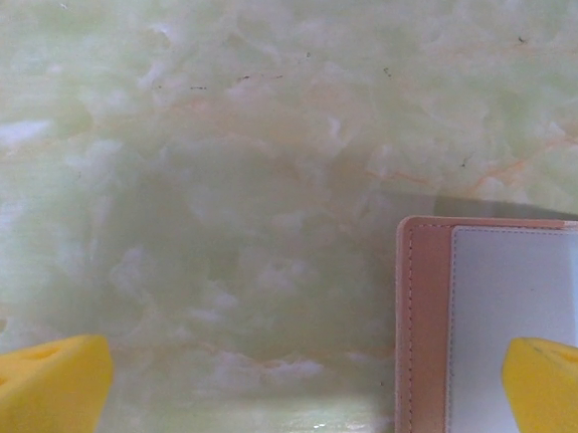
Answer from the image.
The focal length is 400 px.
i need the depth for the point at (283, 46)
No need to be exact.
Around 6 inches.
What's the camera's distance to the card holder @ (427, 341)? No need to be exact.
Around 5 inches.
Q: distance between the point at (92, 144) and the point at (565, 355)? No need to be exact.
Around 6 inches.
